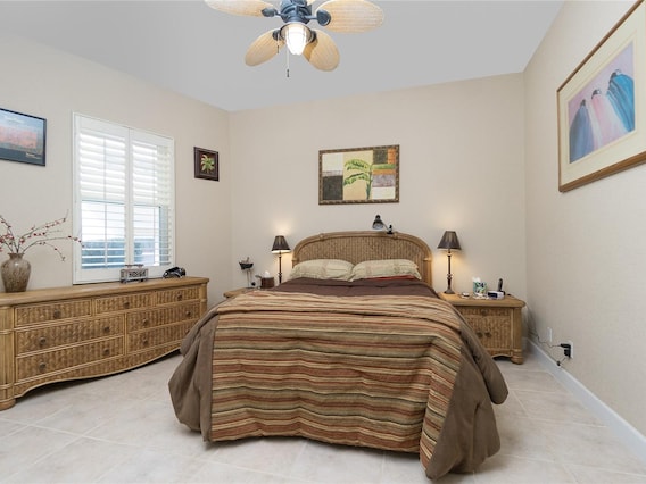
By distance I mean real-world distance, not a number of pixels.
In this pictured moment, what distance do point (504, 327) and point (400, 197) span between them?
175 centimetres

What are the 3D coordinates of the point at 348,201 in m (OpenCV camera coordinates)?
(0.32, -0.51, 3.93)

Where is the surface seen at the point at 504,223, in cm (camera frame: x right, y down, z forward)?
(199, -21, 342)

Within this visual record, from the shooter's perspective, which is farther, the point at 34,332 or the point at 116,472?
the point at 34,332

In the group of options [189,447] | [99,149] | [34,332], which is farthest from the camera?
[99,149]

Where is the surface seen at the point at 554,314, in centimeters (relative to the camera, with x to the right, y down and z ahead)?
(197, 61, 265)

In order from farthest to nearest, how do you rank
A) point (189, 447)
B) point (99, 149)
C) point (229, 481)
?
1. point (99, 149)
2. point (189, 447)
3. point (229, 481)

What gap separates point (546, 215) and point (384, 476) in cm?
254

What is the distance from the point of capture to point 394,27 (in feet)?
8.30

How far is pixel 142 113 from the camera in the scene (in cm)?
344

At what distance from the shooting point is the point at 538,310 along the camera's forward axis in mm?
3009

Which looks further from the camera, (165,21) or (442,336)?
(165,21)

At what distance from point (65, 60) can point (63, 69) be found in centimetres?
9

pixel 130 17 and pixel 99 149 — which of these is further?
pixel 99 149

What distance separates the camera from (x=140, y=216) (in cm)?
343

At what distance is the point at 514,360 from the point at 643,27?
257cm

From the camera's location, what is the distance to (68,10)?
7.74 ft

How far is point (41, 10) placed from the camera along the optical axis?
7.74 ft

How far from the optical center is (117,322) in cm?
276

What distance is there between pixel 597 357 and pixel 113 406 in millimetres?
3262

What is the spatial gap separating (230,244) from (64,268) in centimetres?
191

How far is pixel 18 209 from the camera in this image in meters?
2.62

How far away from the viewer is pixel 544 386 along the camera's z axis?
2.42 metres
